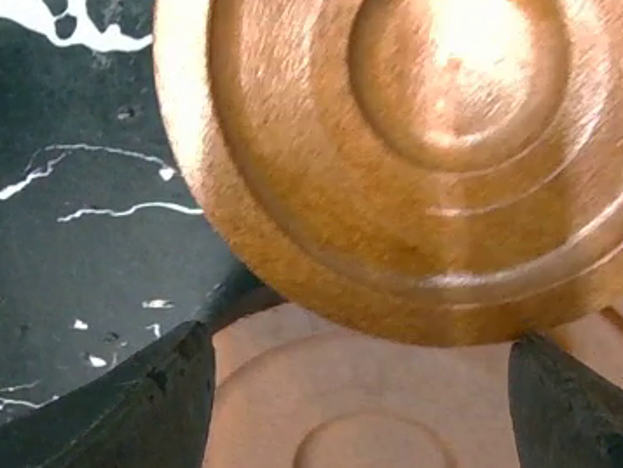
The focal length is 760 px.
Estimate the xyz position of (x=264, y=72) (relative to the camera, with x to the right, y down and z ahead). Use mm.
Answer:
(-8, -30, 142)

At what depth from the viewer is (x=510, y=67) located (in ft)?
0.453

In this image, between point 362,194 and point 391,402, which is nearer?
point 362,194

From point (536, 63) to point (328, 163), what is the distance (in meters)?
0.043

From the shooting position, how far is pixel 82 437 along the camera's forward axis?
0.089m

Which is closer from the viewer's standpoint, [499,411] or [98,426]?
[98,426]

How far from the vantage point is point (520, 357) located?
0.437 feet

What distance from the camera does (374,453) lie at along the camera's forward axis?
0.183m

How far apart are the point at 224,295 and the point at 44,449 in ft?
0.354

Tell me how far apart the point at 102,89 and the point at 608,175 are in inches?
4.35

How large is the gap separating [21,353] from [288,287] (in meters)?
0.100

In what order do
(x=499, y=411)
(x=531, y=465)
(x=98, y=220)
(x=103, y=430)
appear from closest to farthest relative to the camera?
(x=103, y=430)
(x=531, y=465)
(x=499, y=411)
(x=98, y=220)

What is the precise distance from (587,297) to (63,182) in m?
0.123

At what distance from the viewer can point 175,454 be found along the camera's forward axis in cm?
12.1

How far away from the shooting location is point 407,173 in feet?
0.478

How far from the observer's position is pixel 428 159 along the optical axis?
0.475 ft

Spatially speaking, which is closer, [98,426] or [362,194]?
[98,426]

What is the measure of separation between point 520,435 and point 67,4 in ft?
0.420

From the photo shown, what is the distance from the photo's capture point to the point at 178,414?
12.2cm

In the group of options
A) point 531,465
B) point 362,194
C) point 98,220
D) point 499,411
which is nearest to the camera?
point 531,465

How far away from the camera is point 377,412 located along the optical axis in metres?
0.176

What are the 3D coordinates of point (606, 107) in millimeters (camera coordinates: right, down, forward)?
(55, -23, 136)

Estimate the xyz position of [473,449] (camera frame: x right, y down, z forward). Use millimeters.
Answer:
(39, 51, 176)
